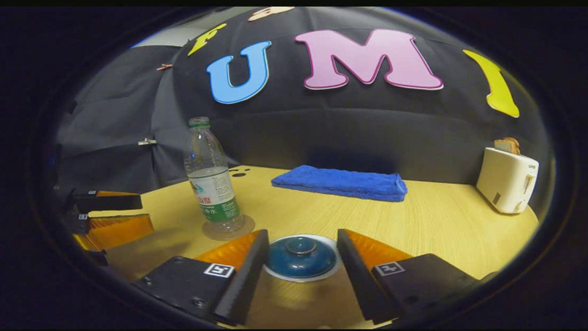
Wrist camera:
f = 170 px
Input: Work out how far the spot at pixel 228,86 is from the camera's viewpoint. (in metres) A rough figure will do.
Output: 0.58 m
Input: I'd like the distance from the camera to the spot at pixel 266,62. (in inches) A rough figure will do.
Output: 19 in
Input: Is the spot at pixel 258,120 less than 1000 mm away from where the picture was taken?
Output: Yep
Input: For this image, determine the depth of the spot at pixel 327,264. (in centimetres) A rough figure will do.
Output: 13 cm
